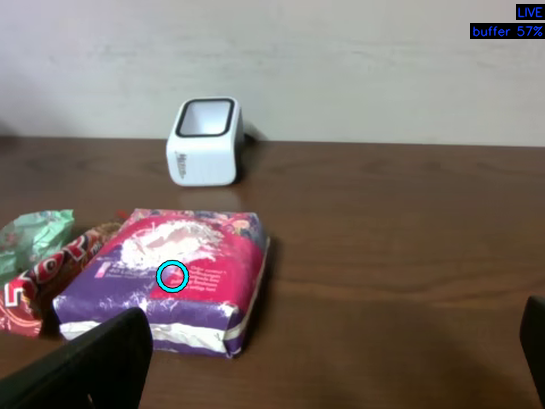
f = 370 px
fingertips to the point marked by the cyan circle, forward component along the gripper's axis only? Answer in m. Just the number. 0.145
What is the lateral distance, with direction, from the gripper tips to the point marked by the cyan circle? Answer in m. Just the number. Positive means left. 0.113
